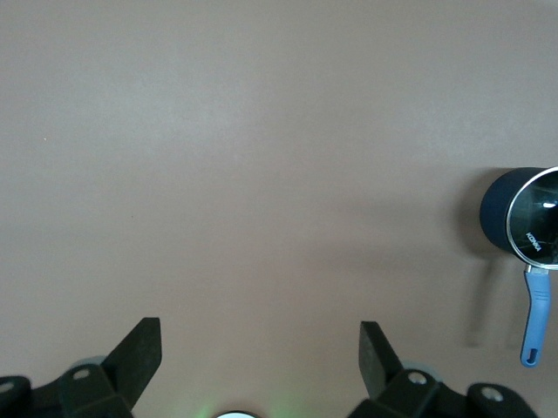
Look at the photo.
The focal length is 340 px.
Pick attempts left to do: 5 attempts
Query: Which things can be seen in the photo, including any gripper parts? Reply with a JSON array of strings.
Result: ["saucepan", "gripper fingers", "plain surface"]
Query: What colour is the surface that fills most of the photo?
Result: Greyish beige
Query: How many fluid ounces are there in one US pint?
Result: There are 16 US fluid ounces in one US pint.
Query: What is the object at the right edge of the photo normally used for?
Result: Cooking or heating food
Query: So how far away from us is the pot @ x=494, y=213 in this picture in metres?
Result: ~0.581 m
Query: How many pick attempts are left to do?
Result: 5 attempts
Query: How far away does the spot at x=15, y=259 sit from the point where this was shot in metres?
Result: ~0.649 m
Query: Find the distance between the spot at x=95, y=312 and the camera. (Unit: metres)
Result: ~0.666 m
